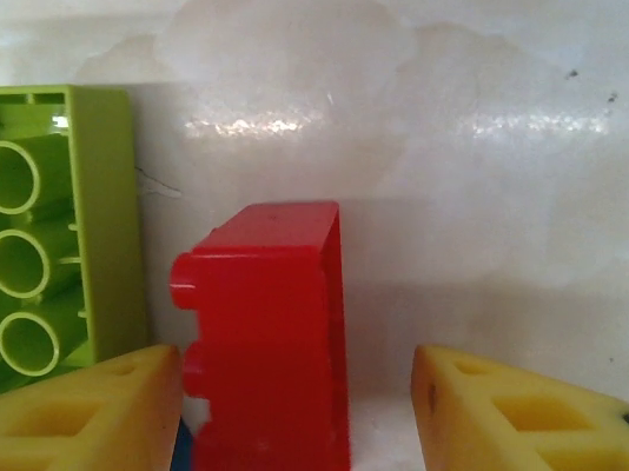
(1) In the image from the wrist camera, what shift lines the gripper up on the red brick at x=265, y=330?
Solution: 0.5 cm to the left and 2.4 cm up.
